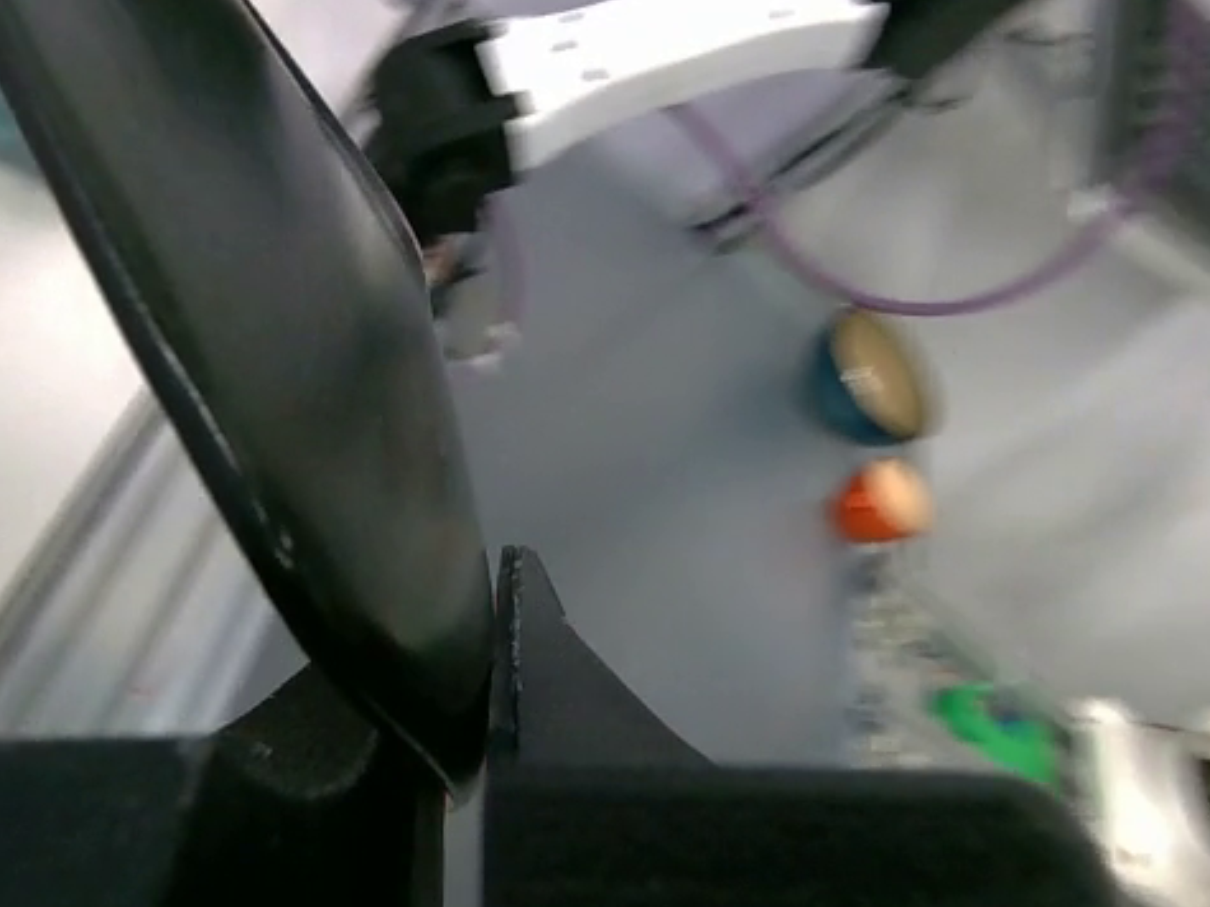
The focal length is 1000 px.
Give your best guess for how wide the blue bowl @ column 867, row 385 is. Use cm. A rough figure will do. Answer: Roughly 11 cm.
